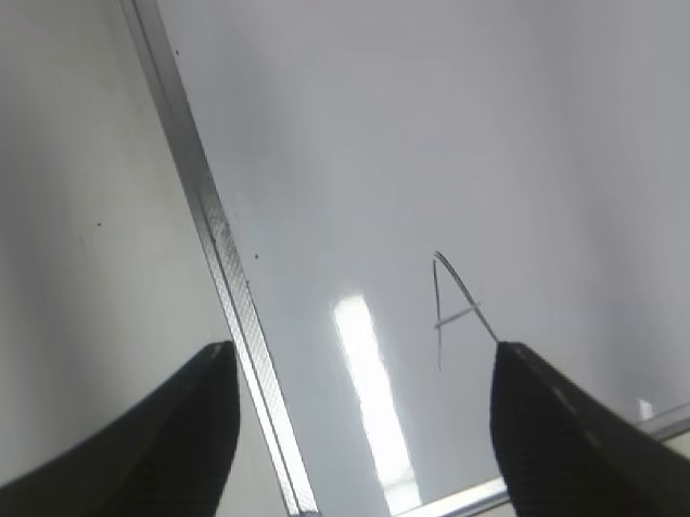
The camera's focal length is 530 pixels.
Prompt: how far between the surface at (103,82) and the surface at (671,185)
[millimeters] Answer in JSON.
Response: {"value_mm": 363}

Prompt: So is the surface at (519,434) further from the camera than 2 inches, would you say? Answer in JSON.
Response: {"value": true}

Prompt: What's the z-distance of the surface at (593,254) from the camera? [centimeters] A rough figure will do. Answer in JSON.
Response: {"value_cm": 36}

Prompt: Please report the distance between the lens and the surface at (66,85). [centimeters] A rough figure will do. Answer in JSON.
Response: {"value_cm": 29}

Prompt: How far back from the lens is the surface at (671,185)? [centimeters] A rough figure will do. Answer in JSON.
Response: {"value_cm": 36}

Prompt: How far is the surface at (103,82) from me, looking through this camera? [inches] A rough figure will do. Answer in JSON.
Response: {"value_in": 12}

